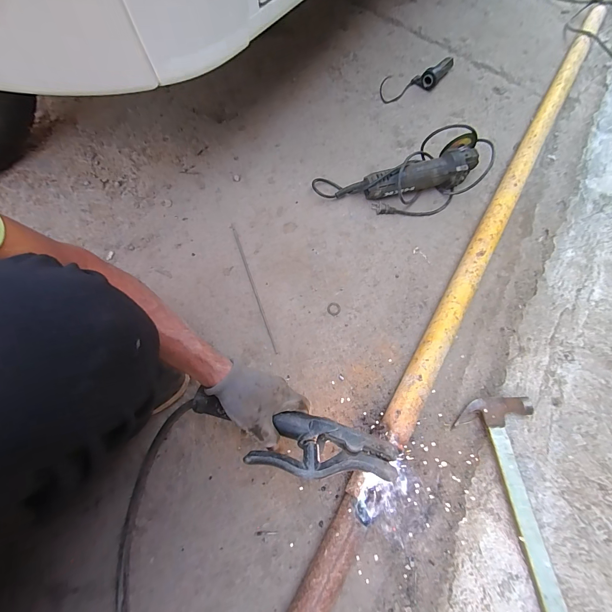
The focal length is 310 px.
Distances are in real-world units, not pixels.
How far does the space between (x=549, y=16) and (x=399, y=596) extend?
1.776 meters

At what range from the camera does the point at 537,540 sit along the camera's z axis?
1.376 ft

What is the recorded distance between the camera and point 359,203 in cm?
70.2

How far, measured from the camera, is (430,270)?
654 millimetres

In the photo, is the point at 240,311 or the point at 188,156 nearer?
the point at 240,311

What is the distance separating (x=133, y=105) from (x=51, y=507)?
86.5 centimetres

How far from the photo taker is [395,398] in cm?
50.7

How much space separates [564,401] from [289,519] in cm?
49.1

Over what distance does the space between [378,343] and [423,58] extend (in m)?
0.935

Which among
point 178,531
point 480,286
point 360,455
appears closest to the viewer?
point 360,455

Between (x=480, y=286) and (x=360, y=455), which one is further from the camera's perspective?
(x=480, y=286)

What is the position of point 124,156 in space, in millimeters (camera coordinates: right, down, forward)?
(-428, -354, 727)

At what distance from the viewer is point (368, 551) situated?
45.2cm

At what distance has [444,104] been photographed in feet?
2.850

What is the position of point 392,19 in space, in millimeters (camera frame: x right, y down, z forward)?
(285, -939, 1010)

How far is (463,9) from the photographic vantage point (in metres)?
1.072

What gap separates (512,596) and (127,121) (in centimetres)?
116.3

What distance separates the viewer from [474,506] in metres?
0.471

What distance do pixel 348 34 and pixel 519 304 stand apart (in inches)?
38.72

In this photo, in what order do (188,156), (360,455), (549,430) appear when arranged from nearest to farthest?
(360,455) < (549,430) < (188,156)

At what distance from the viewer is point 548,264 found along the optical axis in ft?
2.182

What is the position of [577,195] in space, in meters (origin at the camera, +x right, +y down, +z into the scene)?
(0.665, -0.270, 0.753)

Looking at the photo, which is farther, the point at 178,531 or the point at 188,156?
the point at 188,156
